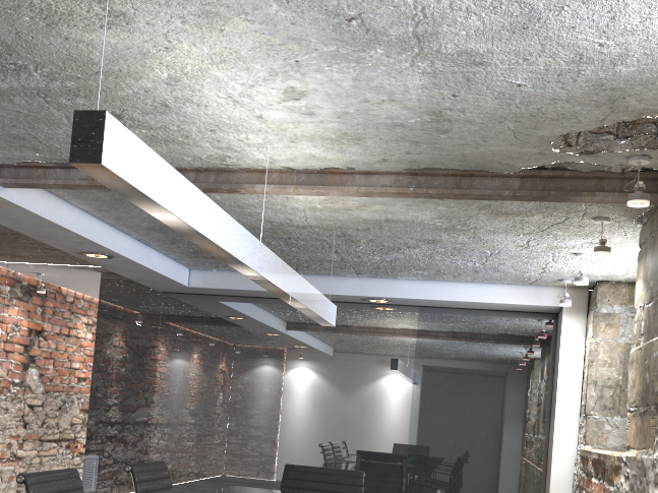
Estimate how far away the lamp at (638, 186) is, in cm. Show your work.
Opposite edges: (637, 154), (636, 208)
Physical size ~ 19.4 cm
Size in the image = sqrt((637 - 636)**2 + (208 - 154)**2) = 54 px
Focal length ~ 900 px
Distance from the camera = focal length * physical size / size in the image = 900 * 19.4 / 54 = 323.3 cm
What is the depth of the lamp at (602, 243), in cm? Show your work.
Opposite edges: (602, 217), (602, 257)
Physical size ~ 18.7 cm
Size in the image = 257 - 217 = 40 px
Distance from the camera = focal length * physical size / size in the image = 900 * 18.7 / 40 = 420.8 cm
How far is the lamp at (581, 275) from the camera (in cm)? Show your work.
Opposite edges: (578, 251), (581, 286)
Physical size ~ 19.3 cm
Size in the image = sqrt((581 - 578)**2 + (286 - 251)**2) = 35 px
Distance from the camera = focal length * physical size / size in the image = 900 * 19.3 / 35 = 496.3 cm
